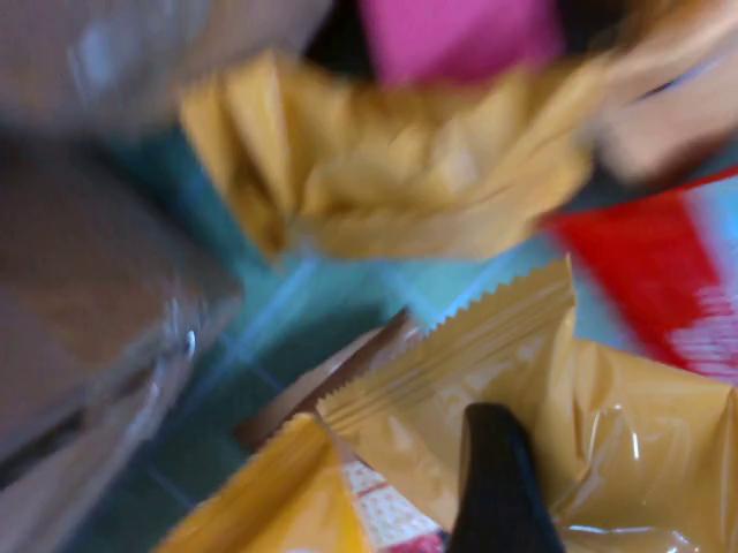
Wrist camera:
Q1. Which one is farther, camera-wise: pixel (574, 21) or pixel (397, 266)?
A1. pixel (397, 266)

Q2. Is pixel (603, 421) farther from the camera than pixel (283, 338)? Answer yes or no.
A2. no

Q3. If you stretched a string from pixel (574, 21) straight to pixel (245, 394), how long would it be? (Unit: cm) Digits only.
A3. 17.2

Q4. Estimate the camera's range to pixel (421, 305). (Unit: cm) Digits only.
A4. 26.2

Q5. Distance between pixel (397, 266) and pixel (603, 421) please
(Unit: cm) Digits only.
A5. 16.0

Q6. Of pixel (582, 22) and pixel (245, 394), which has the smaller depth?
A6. pixel (582, 22)

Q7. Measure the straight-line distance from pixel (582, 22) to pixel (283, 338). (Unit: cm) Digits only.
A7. 14.8

